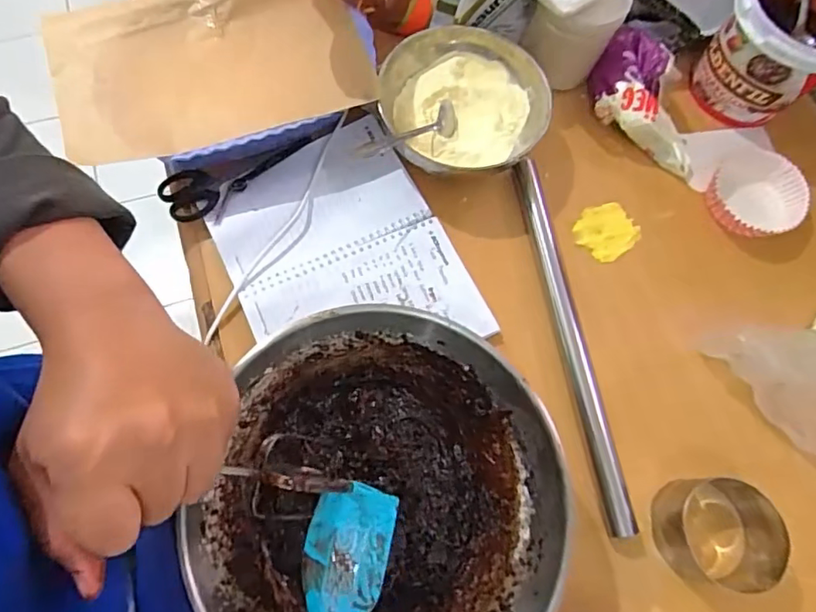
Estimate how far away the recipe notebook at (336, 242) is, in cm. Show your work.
Edge pixels: (219, 314), (492, 314)
True size parallel to the image plane ~ 26.8 cm
Size in pixels = 492 - 219 = 273 px
Focal length ~ 560 px
Depth = focal length * true size / size in pixels = 560 * 26.8 / 273 = 55.0 cm
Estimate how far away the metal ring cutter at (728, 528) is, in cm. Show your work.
Edge pixels: (652, 535), (789, 536)
True size parallel to the image plane ~ 10.9 cm
Size in pixels = sqrt((789 - 652)**2 + (536 - 535)**2) = 137 px
Depth = focal length * true size / size in pixels = 560 * 10.9 / 137 = 44.6 cm
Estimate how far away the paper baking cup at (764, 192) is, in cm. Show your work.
Edge pixels: (705, 193), (810, 194)
True size parallel to the image plane ~ 10.8 cm
Size in pixels = sqrt((810 - 705)**2 + (194 - 193)**2) = 105 px
Depth = focal length * true size / size in pixels = 560 * 10.8 / 105 = 57.6 cm
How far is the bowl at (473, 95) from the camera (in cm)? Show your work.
Edge pixels: (378, 100), (553, 100)
True size parallel to the image plane ~ 18.4 cm
Size in pixels = 553 - 378 = 175 px
Depth = focal length * true size / size in pixels = 560 * 18.4 / 175 = 58.9 cm
